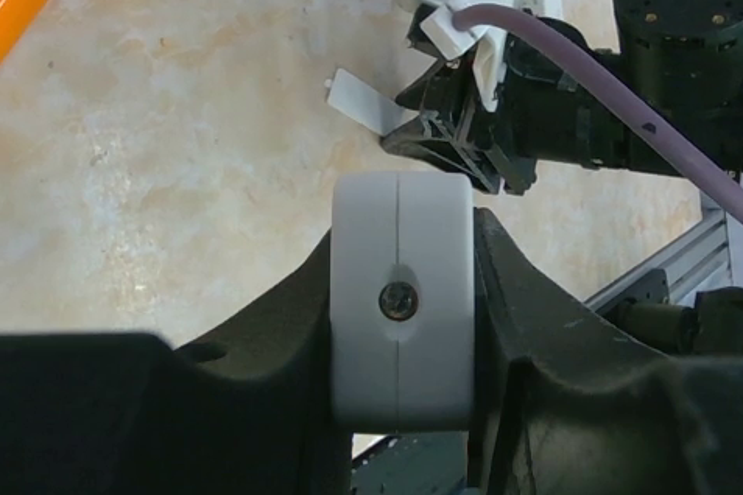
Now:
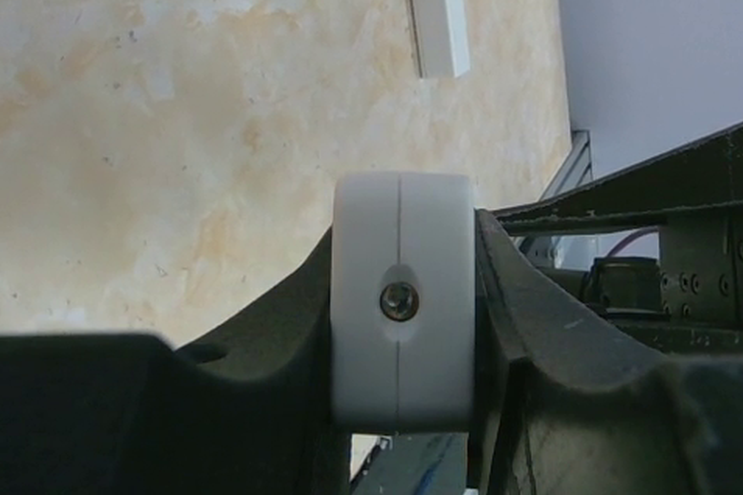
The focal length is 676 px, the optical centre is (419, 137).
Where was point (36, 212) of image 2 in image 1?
[235, 96]
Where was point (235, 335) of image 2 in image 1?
on the gripper
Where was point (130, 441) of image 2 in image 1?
on the gripper
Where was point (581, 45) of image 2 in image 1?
hidden
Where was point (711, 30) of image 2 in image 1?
out of view
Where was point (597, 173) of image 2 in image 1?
[735, 252]
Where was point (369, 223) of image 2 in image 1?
moved
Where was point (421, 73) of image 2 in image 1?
hidden
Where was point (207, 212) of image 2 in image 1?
[339, 138]
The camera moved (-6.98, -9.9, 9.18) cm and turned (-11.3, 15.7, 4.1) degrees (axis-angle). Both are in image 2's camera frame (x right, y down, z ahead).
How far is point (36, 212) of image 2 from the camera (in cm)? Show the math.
Match in image 1: (235, 96)
Lens distortion: small
With the camera's turn undone = (235, 96) rotated by (11.3, -15.7, -4.1) degrees = (-5, -33)
Parallax in y = -33 − 212 = -245 px
Pixels from centre = -33 − 137 = -170 px
Depth = (focal length × move down − pixels from centre × move ahead) ÷ parallax = (676 × (-9.9) − (-170) × 9.18) ÷ (-245) = (-6692.4 − (-1560.6)) ÷ (-245) = -5131.8 ÷ (-245) = 20.9 cm
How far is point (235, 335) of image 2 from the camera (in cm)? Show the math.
Match in image 1: it moves with the camera, so can't triangulate
Estimated depth ≈ 8.3 cm
